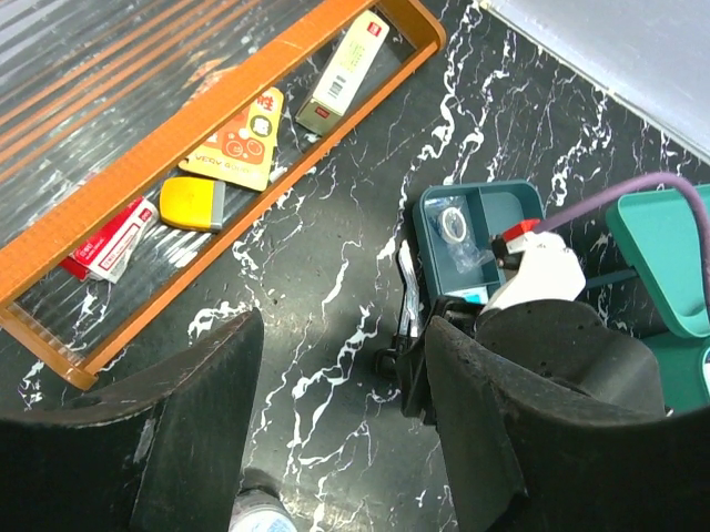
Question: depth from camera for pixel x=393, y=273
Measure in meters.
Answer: About 0.445 m.

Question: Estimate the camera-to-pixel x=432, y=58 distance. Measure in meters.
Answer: About 0.509 m.

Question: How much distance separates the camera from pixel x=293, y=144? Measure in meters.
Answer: About 0.433 m.

